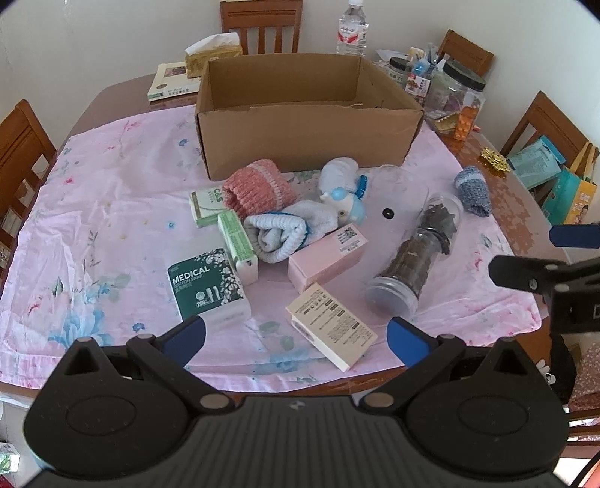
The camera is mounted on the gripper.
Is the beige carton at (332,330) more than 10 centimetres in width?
no

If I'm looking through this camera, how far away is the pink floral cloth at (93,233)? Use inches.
Estimated at 11.7 inches.

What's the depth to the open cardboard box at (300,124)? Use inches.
Roughly 12.0 inches from the viewpoint.

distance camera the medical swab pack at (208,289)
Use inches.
The depth is 9.1 inches.

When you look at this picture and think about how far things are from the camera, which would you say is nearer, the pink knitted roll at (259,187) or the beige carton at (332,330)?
That would be the beige carton.

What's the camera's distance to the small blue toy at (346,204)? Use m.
0.288 metres, roughly.

